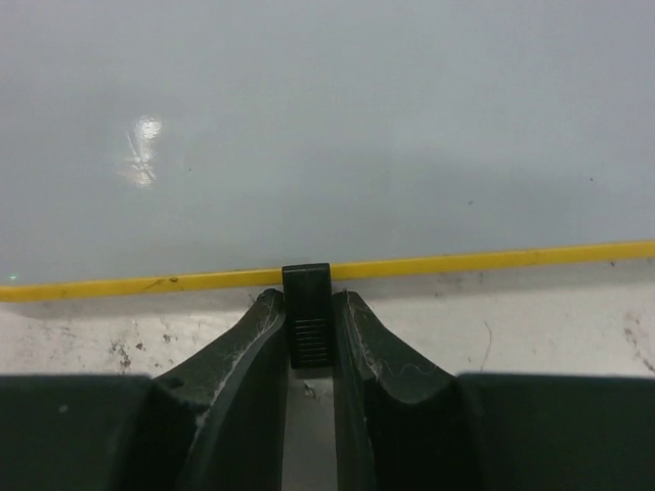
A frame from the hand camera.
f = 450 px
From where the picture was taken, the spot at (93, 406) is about 3.1 cm away.
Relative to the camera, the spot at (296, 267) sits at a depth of 12.6 cm.
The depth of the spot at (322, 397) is 14.2 cm.
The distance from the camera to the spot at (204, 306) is 15.3 cm.
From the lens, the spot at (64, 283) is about 15.3 cm away.
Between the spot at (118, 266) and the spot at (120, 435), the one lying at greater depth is the spot at (118, 266).
